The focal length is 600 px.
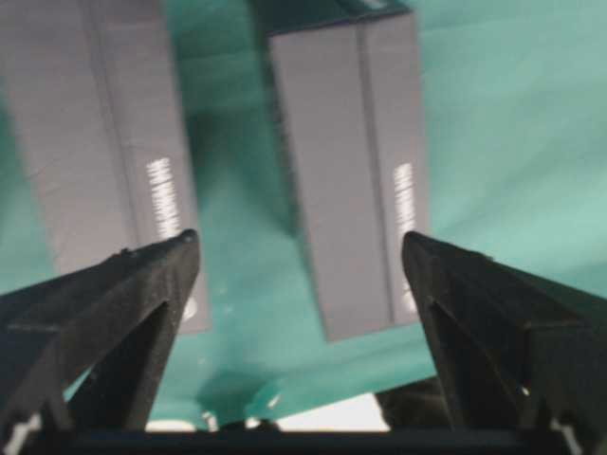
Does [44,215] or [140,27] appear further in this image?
[44,215]

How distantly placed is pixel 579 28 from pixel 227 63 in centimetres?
18.7

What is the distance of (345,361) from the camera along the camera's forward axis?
0.402 metres

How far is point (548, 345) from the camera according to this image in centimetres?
9.0

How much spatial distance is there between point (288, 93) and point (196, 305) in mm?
92

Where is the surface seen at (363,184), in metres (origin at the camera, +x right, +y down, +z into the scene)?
(0.027, -0.015, 0.235)

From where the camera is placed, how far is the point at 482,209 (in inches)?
14.28

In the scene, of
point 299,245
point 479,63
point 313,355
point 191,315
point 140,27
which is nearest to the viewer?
point 140,27

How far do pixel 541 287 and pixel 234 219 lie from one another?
0.235 m

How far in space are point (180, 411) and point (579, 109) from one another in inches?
12.04

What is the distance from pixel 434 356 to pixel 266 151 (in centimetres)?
19.4

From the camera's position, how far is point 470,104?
326mm

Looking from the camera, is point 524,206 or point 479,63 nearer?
point 479,63

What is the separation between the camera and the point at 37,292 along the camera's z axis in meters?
0.113

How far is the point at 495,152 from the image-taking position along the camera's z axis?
0.344m

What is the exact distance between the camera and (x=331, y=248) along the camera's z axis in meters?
0.248

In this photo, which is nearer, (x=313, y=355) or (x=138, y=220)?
(x=138, y=220)

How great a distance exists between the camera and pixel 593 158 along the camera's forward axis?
0.363 metres

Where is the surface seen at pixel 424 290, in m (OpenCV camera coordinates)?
(0.031, 0.016, 0.146)

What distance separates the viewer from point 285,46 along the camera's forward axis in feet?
0.662

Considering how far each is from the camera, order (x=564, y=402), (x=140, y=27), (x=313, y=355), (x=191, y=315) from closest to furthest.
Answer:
(x=564, y=402) → (x=140, y=27) → (x=191, y=315) → (x=313, y=355)

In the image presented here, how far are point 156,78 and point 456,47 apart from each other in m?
0.175

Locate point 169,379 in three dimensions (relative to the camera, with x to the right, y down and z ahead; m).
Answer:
(-0.078, 0.098, 0.378)
